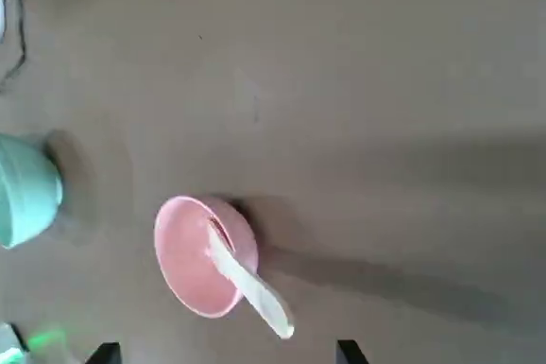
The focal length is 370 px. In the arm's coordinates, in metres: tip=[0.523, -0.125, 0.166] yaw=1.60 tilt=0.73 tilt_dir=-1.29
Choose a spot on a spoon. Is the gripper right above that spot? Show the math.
Spoon: pixel (264, 299)
Spot straight below the gripper: (386, 239)
Error right in the image ~ -0.039 m
Error up in the image ~ -0.023 m
Image right, in the arm's axes = (cos(yaw), sin(yaw)) = (cos(1.60), sin(1.60)) = (-0.029, 1.000)
Image up, in the arm's axes = (-sin(yaw), cos(yaw)) = (-1.000, -0.029)
Move = error right * image right + error up * image up = -0.039 * (-0.029, 1.000) + (-0.023) * (-1.000, -0.029) = (0.024, -0.038) m
Target = tip + move = (0.523, -0.125) + (0.024, -0.038) = (0.547, -0.163) m
Distance to move = sqrt(0.024**2 + (-0.038)**2) = 0.045 m
Lined up (within 0.02 m)? 0.045 >= 0.02, so no
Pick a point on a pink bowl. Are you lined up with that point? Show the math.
Pink bowl: pixel (191, 274)
Spot straight below the gripper: (386, 239)
Error right in the image ~ -0.189 m
Error up in the image ~ -0.073 m
Image right, in the arm's axes = (cos(yaw), sin(yaw)) = (cos(1.60), sin(1.60)) = (-0.029, 1.000)
Image up, in the arm's axes = (-sin(yaw), cos(yaw)) = (-1.000, -0.029)
Move = error right * image right + error up * image up = -0.189 * (-0.029, 1.000) + (-0.073) * (-1.000, -0.029) = (0.078, -0.187) m
Target = tip + move = (0.523, -0.125) + (0.078, -0.187) = (0.601, -0.312) m
Distance to move = sqrt(0.078**2 + (-0.187)**2) = 0.203 m
Lined up (within 0.02 m)? 0.203 >= 0.02, so no
